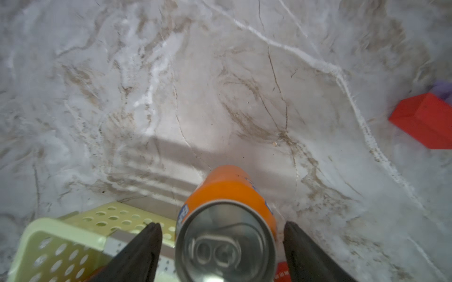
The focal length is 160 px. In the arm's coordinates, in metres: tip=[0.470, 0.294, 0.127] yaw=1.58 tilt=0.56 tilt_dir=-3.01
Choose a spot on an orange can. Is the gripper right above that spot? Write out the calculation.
Orange can: at (226, 221)
Going straight down, the gripper lands at: (223, 230)
Gap right in the image ≈ 0.003 m
Gap up in the image ≈ 0.009 m
Image right, in the arm's axes = (cos(yaw), sin(yaw)) = (cos(1.58), sin(1.58)) = (-0.009, 1.000)
Image up, in the arm's axes = (-sin(yaw), cos(yaw)) = (-1.000, -0.009)
Move = gap right · image right + gap up · image up = 0.003 · (-0.009, 1.000) + 0.009 · (-1.000, -0.009) = (-0.009, 0.003) m
New position = tip + move = (0.470, 0.294) + (-0.009, 0.003) = (0.461, 0.297) m
Distance to move = √((-0.009)² + 0.003²) = 0.009 m
Lined up (within 0.02 m)? 0.009 < 0.02, so yes
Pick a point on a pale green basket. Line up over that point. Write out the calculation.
Pale green basket: at (58, 255)
Going straight down, the gripper lands at: (223, 230)
Gap right in the image ≈ -0.155 m
Gap up in the image ≈ -0.046 m
Image right, in the arm's axes = (cos(yaw), sin(yaw)) = (cos(1.58), sin(1.58)) = (-0.009, 1.000)
Image up, in the arm's axes = (-sin(yaw), cos(yaw)) = (-1.000, -0.009)
Move = gap right · image right + gap up · image up = -0.155 · (-0.009, 1.000) + (-0.046) · (-1.000, -0.009) = (0.047, -0.155) m
New position = tip + move = (0.470, 0.294) + (0.047, -0.155) = (0.517, 0.139) m
Distance to move = √(0.047² + (-0.155)²) = 0.162 m
Lined up before moving (within 0.02 m)? 0.162 ≥ 0.02, so no
